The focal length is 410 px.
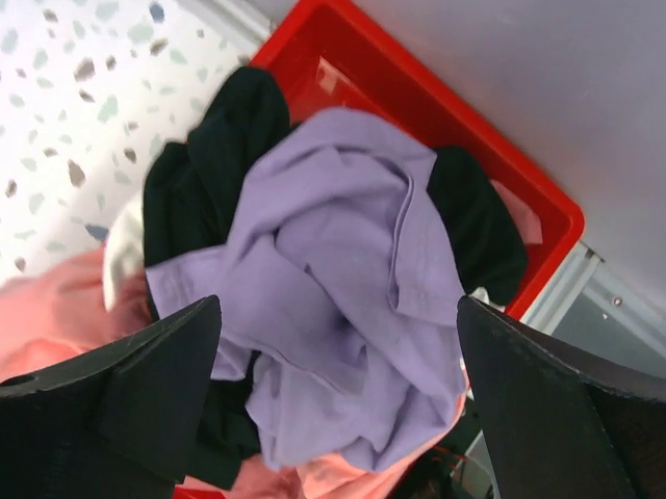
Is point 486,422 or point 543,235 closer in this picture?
point 486,422

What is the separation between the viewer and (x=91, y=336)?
230 millimetres

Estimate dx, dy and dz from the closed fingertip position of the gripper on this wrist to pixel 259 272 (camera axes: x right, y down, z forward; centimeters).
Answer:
(-4.3, -0.9, 7.3)

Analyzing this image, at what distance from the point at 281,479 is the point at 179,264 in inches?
7.98

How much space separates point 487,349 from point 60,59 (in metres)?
0.414

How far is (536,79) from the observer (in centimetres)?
25.7

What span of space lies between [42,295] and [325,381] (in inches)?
6.54

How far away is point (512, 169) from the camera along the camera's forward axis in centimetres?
33.5

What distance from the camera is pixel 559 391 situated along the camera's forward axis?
0.258 ft

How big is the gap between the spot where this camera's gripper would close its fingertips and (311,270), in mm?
76

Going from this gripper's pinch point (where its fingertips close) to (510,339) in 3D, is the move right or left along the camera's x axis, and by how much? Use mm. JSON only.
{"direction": "right", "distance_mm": 43}

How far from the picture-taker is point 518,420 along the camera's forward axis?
0.316 feet

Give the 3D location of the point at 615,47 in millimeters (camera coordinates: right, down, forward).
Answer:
(138, -105, 204)

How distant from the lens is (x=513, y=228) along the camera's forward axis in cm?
31.7

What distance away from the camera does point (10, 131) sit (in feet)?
1.131

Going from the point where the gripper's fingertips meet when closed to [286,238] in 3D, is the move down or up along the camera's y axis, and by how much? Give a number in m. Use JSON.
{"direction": "up", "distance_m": 0.028}

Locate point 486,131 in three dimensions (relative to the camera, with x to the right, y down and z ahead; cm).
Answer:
(11.5, -9.9, 32.4)

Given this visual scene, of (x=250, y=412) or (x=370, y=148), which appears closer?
(x=250, y=412)

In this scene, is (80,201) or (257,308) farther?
(80,201)

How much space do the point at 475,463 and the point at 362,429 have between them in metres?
0.233

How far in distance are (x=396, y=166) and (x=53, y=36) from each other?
12.82 inches

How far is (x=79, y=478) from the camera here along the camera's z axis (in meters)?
0.071

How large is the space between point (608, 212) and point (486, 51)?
178 millimetres

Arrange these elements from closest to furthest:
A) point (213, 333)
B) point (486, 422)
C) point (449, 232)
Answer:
point (486, 422), point (213, 333), point (449, 232)

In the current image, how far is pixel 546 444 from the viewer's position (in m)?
0.084

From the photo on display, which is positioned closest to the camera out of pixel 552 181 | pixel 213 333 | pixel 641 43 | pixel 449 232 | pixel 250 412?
pixel 213 333

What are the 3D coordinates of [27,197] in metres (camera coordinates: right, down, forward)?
(-0.271, -0.051, 0.349)
